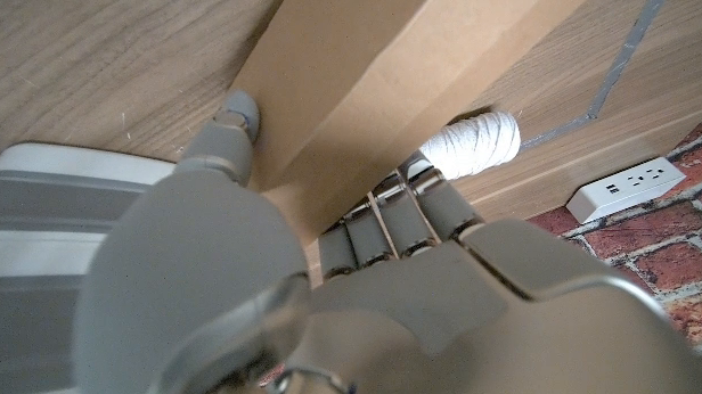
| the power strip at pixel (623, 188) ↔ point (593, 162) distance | 9.9 cm |
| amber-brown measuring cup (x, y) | not in this picture |
